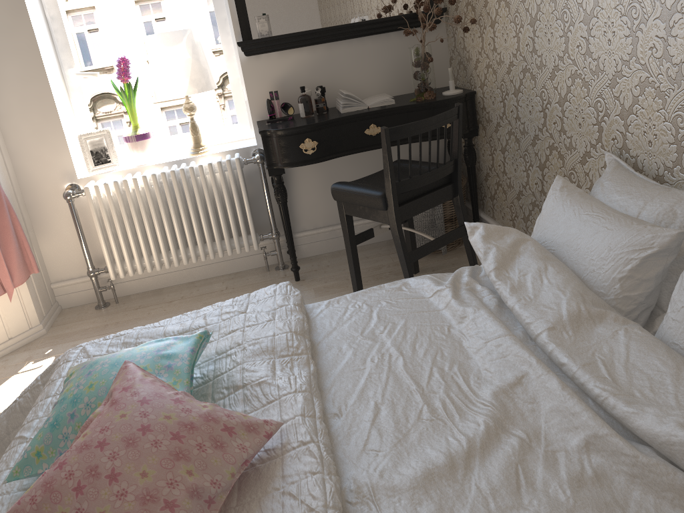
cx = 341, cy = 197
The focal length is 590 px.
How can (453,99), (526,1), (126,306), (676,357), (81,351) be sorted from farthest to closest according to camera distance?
(126,306) → (453,99) → (526,1) → (81,351) → (676,357)

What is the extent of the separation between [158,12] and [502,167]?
78.4 inches

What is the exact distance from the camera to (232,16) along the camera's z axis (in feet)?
9.88

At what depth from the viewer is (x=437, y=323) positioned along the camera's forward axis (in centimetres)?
153

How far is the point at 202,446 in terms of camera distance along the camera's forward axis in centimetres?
100

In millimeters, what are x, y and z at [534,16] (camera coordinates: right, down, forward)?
(729, -686, 2237)

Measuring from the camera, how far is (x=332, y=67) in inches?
124

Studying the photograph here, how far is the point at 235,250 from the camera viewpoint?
332 cm

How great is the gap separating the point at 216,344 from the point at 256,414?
13.2 inches

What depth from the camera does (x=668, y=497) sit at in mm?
892

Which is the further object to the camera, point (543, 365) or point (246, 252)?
point (246, 252)

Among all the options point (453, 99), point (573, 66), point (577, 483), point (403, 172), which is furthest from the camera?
point (453, 99)

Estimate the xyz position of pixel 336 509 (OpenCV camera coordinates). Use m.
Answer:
(-0.01, 0.49, 0.93)

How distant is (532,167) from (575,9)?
0.75 meters

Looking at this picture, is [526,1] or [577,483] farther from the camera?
[526,1]

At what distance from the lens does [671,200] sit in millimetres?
1477

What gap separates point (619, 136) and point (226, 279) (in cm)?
218

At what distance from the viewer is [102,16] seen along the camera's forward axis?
3141 mm

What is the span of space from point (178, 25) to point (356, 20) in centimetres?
97

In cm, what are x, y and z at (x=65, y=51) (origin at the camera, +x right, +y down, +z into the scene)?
(-147, -78, 315)

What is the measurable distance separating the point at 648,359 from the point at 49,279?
3.00 m

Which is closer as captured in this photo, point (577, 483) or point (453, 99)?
point (577, 483)

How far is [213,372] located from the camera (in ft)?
4.64
